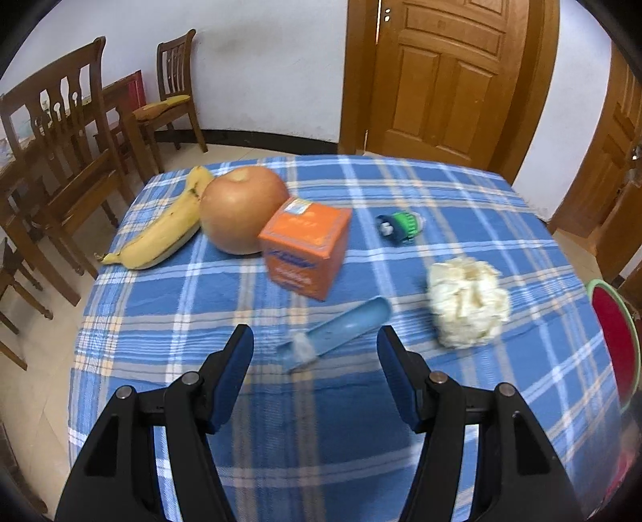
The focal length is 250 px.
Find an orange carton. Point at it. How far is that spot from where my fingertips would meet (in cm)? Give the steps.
Where the fingertips would meet: pixel (317, 330), depth ≈ 13.1 cm
Orange carton: pixel (304, 240), depth ≈ 13.8 cm
Forward = object depth − fingertip depth = 13.8 − 13.1 = 0.7 cm
Right of the fingertips ≈ -0.8 cm
Down from the fingertips ≈ -4.9 cm
Distance = √(forward² + right² + down²) = √(0.7² + (-0.8)² + (-4.9)²) = 5.0 cm
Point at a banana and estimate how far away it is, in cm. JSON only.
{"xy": [172, 229], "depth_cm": 17.4}
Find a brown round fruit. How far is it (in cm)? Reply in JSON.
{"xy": [239, 202], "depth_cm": 15.2}
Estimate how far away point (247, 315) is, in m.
0.161
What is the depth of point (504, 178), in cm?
94.4
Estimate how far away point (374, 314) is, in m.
0.147
